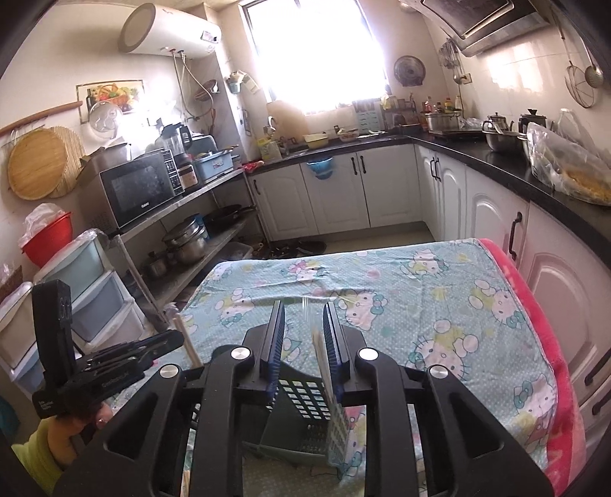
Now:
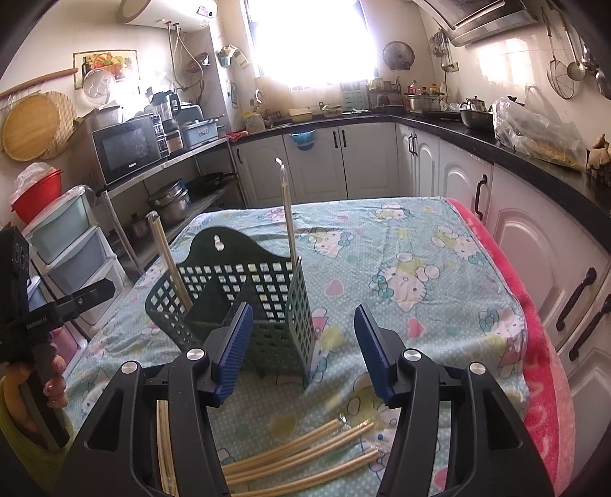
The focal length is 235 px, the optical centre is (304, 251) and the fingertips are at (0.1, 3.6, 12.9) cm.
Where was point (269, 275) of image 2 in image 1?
[302, 389]
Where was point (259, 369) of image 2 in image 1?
[292, 463]
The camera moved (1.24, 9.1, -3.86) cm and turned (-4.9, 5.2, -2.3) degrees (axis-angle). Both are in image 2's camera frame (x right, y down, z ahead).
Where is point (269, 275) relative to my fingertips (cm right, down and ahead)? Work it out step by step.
Same point in image 1: (302, 389)
Lens distortion: too large to triangulate
Depth by eye ≈ 25.8 cm
Right of the camera = (x - centre x) · depth / focal length = (269 - 304) · 25.8 / 235 = -3.8 cm
Down from the camera = (y - centre y) · depth / focal length = (275 - 251) · 25.8 / 235 = 2.6 cm
Offset = (right, down, depth) - fingertips = (-3.8, 2.6, 25.8) - (0.1, 3.6, 12.9) = (-3.9, -1.0, 12.9) cm
Is that point where the fingertips would close? no
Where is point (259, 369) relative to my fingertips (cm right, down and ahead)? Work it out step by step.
Same point in image 1: (292, 463)
Lens distortion: too large to triangulate
Depth by eye ≈ 24.8 cm
Right of the camera ≈ -5.3 cm
Down from the camera ≈ 13.8 cm
Offset = (right, down, depth) - fingertips = (-5.3, 13.8, 24.8) - (0.1, 3.6, 12.9) = (-5.4, 10.2, 11.9) cm
Is that point where the fingertips would close? no
